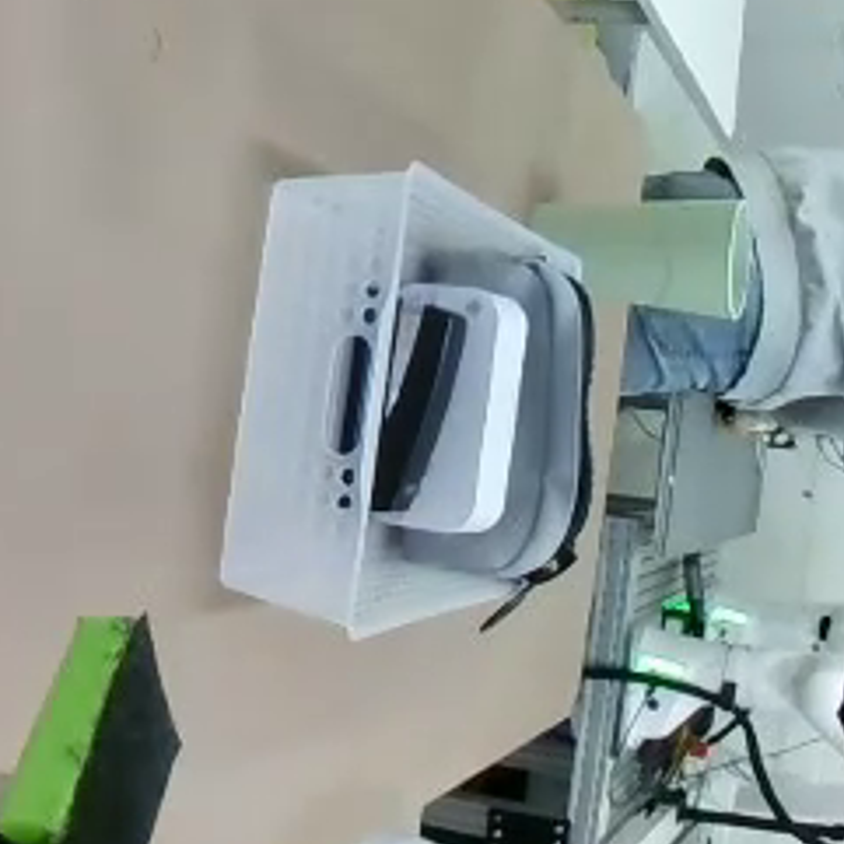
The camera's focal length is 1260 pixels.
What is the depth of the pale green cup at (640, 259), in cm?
93.9
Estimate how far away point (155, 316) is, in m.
0.517
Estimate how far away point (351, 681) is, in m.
0.714
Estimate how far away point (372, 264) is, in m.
0.567
